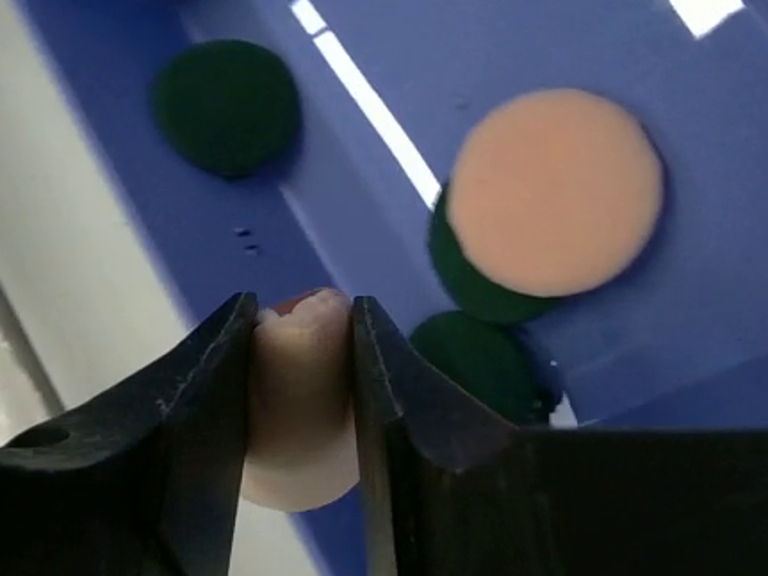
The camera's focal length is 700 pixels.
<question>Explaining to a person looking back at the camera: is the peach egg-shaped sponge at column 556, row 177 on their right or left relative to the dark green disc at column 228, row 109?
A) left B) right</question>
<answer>A)</answer>
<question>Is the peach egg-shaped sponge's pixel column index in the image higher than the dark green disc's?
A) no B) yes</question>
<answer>B)</answer>
